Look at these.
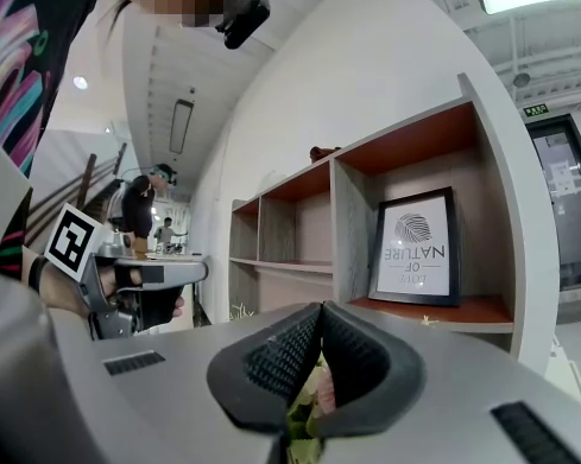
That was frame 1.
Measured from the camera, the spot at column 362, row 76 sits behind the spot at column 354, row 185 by 4 inches.
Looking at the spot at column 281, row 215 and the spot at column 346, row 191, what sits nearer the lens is the spot at column 346, row 191.
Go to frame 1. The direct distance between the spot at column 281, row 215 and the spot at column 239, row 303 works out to 21 inches.
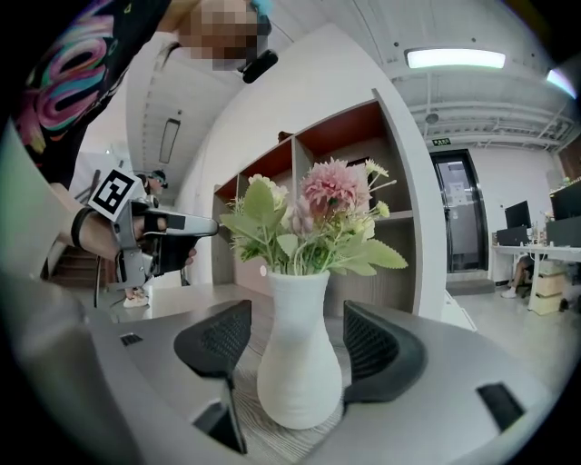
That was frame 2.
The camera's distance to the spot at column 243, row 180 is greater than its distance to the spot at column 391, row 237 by 11 inches.
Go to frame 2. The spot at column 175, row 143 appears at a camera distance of 82 inches.
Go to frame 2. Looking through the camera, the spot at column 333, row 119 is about 11 inches away.
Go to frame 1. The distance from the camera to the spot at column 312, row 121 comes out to 25 inches.
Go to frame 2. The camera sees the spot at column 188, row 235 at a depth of 6 inches.
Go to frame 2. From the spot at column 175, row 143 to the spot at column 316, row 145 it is 137 inches.
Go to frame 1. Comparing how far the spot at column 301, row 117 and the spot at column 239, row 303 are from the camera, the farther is the spot at column 239, row 303.
